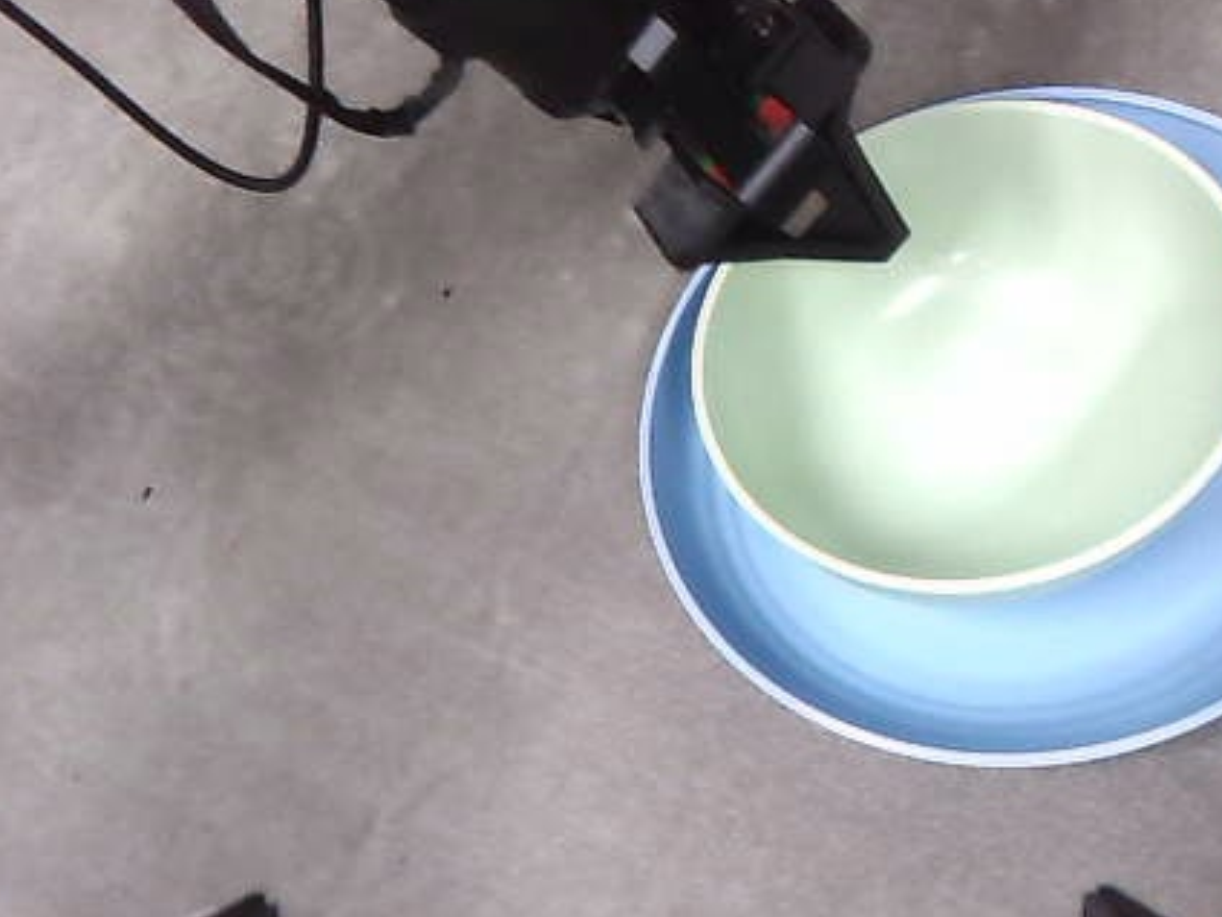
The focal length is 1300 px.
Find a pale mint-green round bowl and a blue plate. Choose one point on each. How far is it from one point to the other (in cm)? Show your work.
Pale mint-green round bowl: at (981, 410), depth: about 36.4 cm
Blue plate: at (1108, 661), depth: about 33.1 cm
Offset in the image plane: about 7.4 cm
Depth offset = 36.4 - 33.1 = 3.3 cm
Total distance = sqrt(offset in the image plane^2 + depth offset^2) = sqrt(7.4^2 + 3.3^2) = 8.1 cm
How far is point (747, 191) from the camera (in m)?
0.307
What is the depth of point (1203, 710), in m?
0.300
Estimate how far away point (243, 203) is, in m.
0.477
